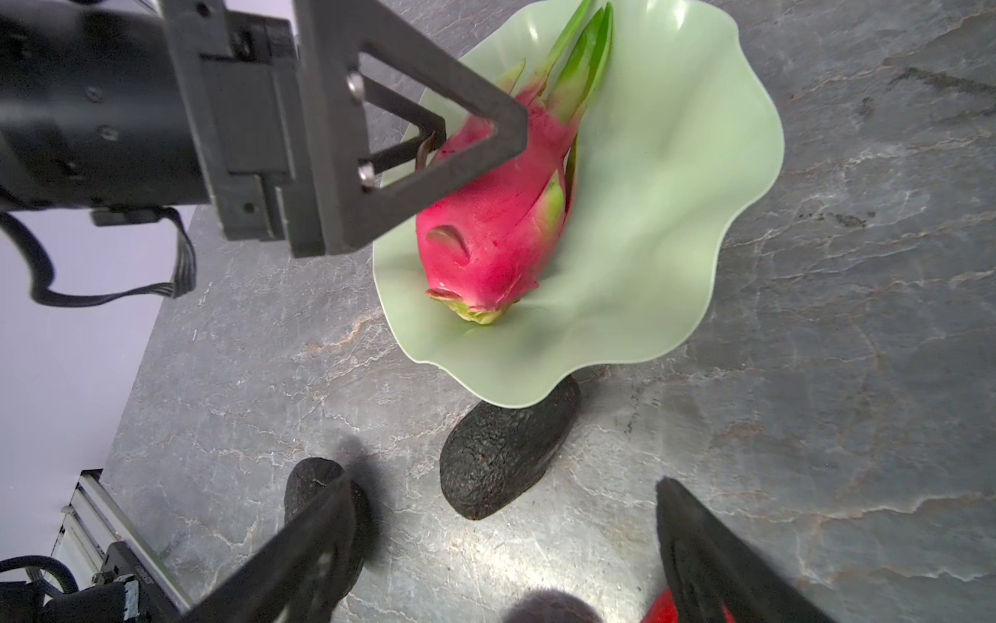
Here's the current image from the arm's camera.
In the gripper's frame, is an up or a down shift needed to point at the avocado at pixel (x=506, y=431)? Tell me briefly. It's down.
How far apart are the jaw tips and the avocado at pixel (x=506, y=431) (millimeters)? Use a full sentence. The separation between the fingertips and the avocado at pixel (x=506, y=431) measures 83 mm.
